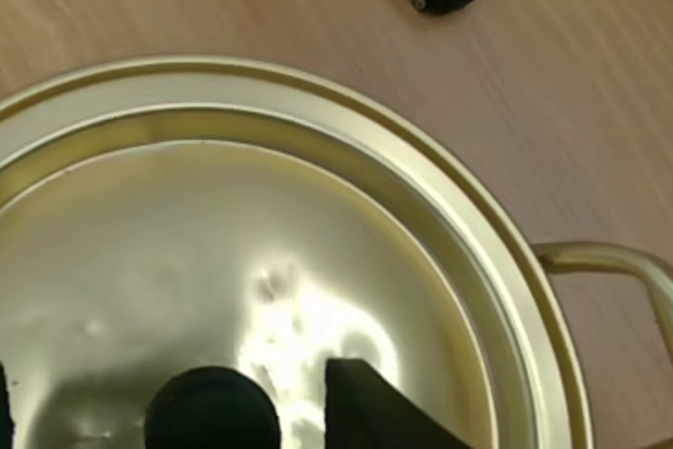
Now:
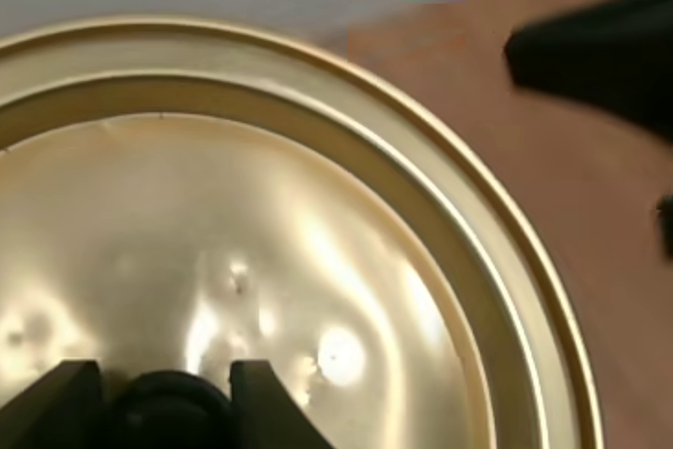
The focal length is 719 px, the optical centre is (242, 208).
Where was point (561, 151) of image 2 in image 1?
out of view
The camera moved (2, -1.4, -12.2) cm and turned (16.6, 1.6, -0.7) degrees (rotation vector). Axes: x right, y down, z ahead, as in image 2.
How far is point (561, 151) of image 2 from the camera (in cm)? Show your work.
Match in image 1: out of view, so can't triangulate
Estimated depth ≈ 45.5 cm
